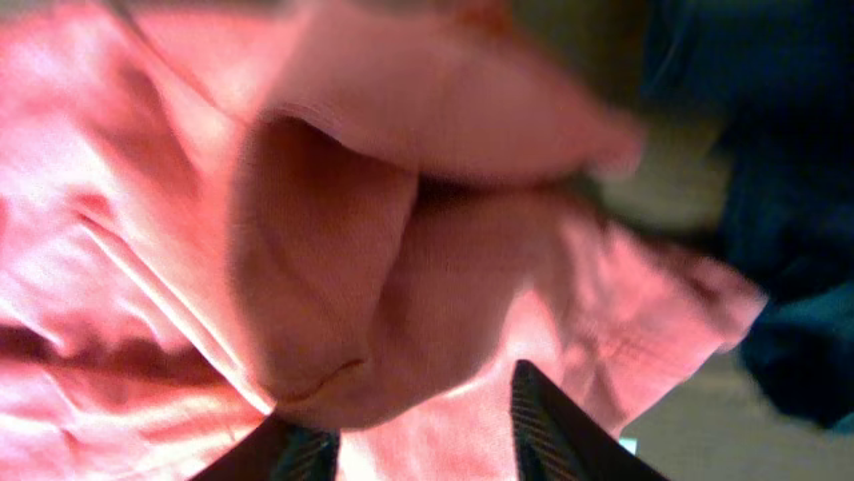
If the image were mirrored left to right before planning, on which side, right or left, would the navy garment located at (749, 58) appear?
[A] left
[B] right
[A] left

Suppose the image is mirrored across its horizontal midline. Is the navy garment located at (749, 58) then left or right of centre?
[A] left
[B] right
[B] right

